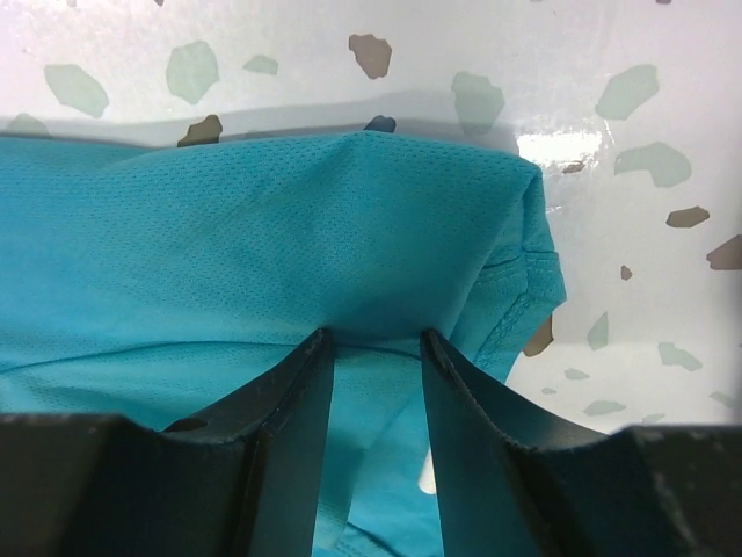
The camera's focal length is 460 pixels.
Input: Which way should I jog the tool to line it up with the teal fabric at x=166, y=273, left or right?
Output: left
Input: how far ahead along the gripper direction is the teal fabric at x=166, y=273
In millimetres, please. Leave out the unit.
Output: 8
